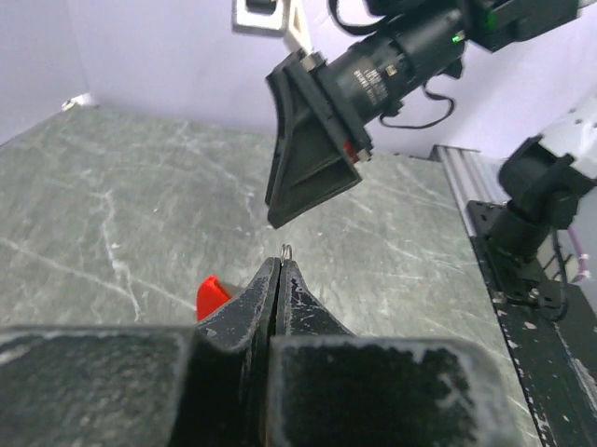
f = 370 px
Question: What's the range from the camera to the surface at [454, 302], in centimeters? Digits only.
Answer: 42.1

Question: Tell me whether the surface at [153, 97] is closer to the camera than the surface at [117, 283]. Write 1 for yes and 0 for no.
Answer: 0

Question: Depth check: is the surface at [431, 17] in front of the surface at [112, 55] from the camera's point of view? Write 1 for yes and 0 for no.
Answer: 1

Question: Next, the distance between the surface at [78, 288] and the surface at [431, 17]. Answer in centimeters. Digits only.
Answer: 40.8

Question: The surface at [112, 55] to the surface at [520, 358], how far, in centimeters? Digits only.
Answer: 80.9

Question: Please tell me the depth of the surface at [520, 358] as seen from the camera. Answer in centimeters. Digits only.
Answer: 37.3

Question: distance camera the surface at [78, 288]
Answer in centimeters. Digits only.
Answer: 37.8

